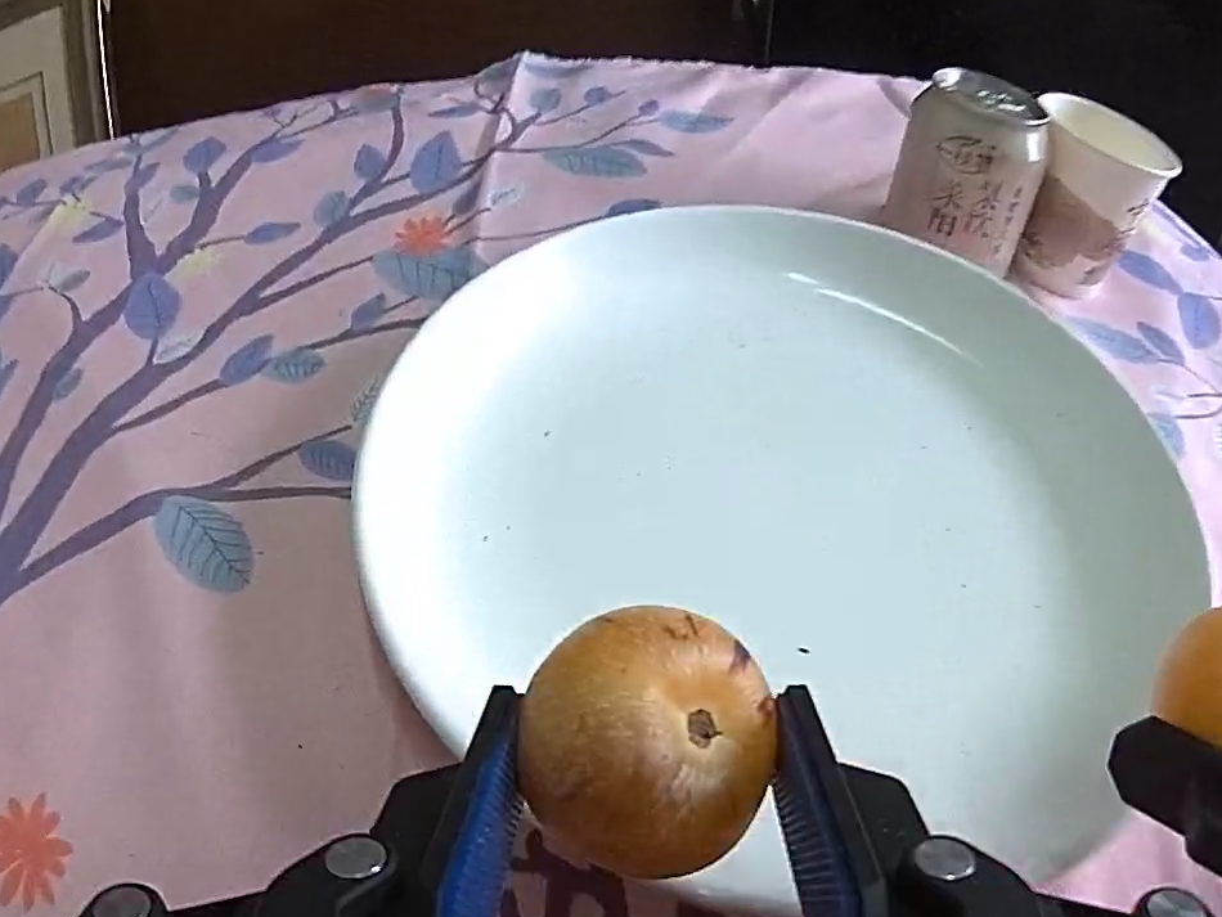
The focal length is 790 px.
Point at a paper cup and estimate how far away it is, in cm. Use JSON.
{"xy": [1110, 163], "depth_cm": 27.3}
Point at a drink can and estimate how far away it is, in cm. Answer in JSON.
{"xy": [975, 152], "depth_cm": 27.8}
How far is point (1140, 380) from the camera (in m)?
0.298
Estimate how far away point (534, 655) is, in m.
0.197
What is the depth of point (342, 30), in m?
0.812
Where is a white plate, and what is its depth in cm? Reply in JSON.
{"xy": [811, 431], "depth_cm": 26.1}
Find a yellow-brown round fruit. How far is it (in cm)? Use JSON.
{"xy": [646, 738], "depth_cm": 10.2}
